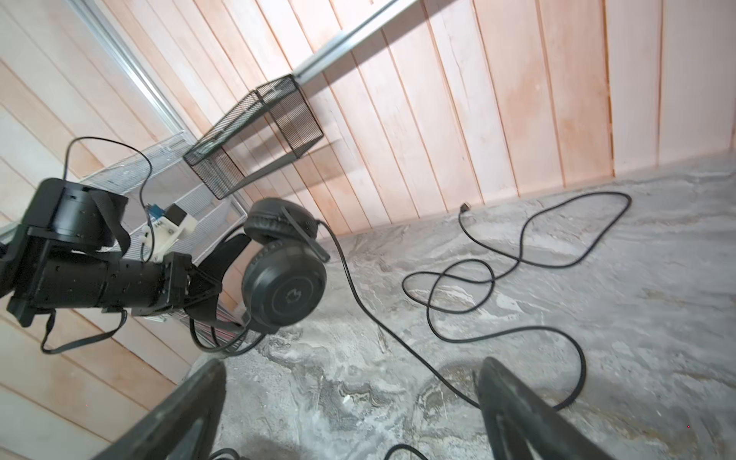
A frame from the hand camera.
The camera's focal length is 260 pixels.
estimated width of the headphones (mm):
83
dist the earcup near (x=266, y=225) to the headphones near (x=285, y=278) (mm):
70
